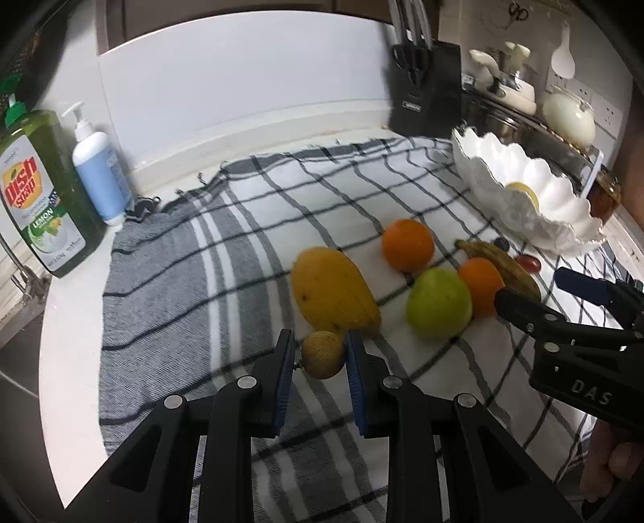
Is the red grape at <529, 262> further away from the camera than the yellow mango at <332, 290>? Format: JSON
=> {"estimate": true}
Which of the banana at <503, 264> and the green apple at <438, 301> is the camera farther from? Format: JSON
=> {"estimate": "banana"}
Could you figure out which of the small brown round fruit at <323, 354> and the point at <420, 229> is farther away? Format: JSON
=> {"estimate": "point at <420, 229>"}
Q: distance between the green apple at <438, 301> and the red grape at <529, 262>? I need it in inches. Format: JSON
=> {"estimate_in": 7}
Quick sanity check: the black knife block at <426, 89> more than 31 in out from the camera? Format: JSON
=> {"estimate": false}
